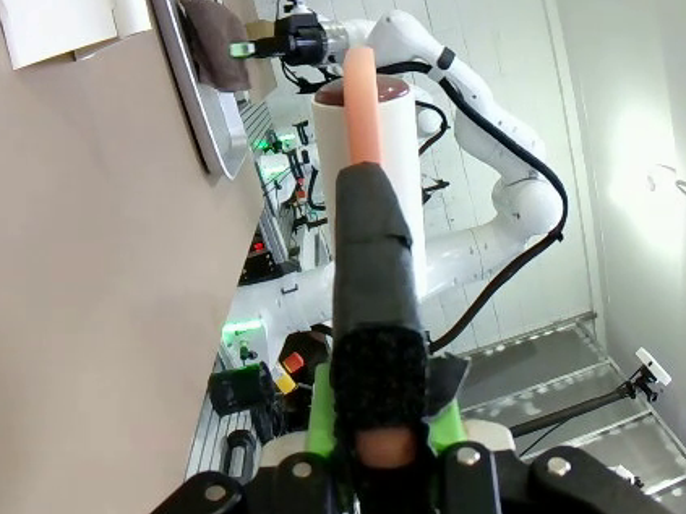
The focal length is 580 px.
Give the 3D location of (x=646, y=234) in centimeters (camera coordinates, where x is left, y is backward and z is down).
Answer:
(-194.1, -341.3, -14.2)

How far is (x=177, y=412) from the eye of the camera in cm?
50.7

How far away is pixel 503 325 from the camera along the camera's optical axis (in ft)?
15.419

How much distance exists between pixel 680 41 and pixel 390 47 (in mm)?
2268

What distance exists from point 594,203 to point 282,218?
2.743 meters

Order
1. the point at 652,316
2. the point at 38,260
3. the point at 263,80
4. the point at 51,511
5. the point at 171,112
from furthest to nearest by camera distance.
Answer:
the point at 652,316 → the point at 263,80 → the point at 171,112 → the point at 38,260 → the point at 51,511

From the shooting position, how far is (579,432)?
3.536 meters

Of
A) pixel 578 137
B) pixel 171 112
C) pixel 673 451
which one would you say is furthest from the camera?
pixel 578 137

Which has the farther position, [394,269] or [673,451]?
[673,451]

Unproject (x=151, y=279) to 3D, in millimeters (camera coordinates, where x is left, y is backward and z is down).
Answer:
(182, -536, 22)

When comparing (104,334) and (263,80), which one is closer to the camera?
(104,334)

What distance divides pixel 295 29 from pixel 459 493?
0.925 meters

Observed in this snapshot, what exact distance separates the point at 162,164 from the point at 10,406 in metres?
0.418

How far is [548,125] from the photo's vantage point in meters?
4.157

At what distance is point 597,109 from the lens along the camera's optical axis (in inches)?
145.50

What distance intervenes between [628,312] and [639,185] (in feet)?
3.667

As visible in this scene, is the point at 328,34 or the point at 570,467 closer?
the point at 570,467

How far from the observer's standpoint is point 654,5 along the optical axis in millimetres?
2573

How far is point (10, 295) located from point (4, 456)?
0.314 feet

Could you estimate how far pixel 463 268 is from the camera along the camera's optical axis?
117.1 cm

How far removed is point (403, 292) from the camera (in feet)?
0.391

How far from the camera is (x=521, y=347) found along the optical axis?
4731 millimetres

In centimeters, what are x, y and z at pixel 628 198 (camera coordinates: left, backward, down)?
(-189.0, -356.1, -38.7)
